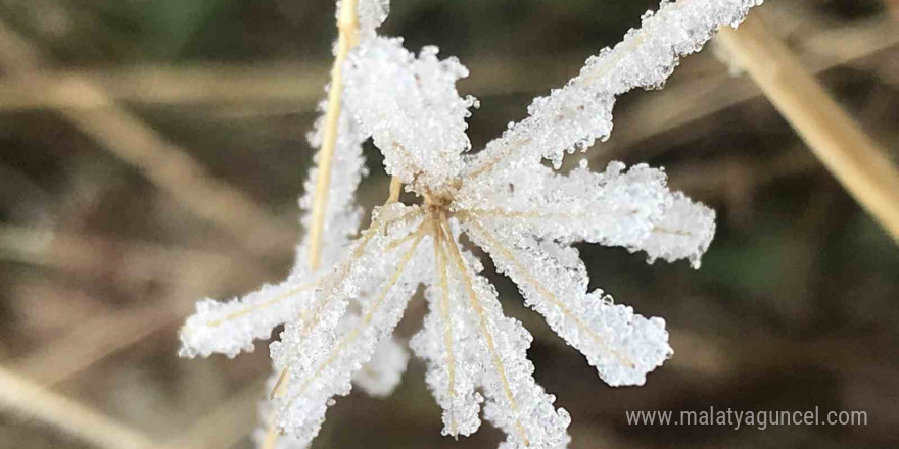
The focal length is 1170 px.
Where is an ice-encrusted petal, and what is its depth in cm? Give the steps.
Location: (575, 305)
Opposite edges: (471, 217), (653, 368)
Apparent size = √((653 − 471)² + (368 − 217)²) = 236 px
Real size ≈ 1.6 cm
Depth = focal length × real size ÷ apparent size = 1170 × 1.6 ÷ 236 = 7.9 cm
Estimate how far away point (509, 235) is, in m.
0.080
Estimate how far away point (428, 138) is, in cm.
7.6
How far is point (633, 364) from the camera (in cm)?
7.6
